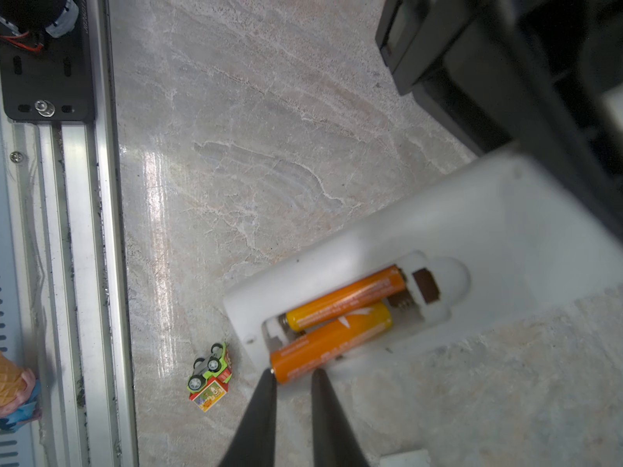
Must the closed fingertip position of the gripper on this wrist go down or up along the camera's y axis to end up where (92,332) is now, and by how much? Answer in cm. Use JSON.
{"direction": "down", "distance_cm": 4.3}

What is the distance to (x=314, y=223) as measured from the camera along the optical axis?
0.958ft

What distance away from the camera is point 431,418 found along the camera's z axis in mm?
336

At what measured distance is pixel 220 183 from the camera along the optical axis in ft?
0.881

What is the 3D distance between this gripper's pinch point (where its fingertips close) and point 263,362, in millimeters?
13

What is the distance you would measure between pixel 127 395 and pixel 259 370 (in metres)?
0.259

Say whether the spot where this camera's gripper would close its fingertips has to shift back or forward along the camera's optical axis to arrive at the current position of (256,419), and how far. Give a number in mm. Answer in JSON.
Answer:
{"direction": "back", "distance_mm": 26}

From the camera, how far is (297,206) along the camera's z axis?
0.287 meters

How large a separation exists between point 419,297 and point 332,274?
0.093 feet

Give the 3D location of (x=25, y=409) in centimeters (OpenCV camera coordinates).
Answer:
(-25.8, 15.0, 21.8)

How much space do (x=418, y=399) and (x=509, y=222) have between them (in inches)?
12.88

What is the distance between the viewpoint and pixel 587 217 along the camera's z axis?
0.076 metres

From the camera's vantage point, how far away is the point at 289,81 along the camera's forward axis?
279mm

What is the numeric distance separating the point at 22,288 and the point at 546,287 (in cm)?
37.9

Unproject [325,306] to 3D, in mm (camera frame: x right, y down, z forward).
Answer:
(4, 24, 92)

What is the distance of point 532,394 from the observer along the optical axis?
0.366m

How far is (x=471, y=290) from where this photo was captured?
0.084m

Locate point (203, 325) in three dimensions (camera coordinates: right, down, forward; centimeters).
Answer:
(-11.5, 9.2, 27.2)

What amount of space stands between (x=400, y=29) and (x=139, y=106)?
0.871 ft

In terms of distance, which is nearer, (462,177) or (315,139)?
(462,177)

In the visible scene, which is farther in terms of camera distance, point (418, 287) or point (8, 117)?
point (8, 117)

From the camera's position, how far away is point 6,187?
22.6cm

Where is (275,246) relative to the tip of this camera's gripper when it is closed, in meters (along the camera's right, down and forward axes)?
(-0.033, -0.037, 0.190)

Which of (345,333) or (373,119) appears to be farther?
(373,119)

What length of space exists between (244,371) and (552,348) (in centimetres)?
40.2
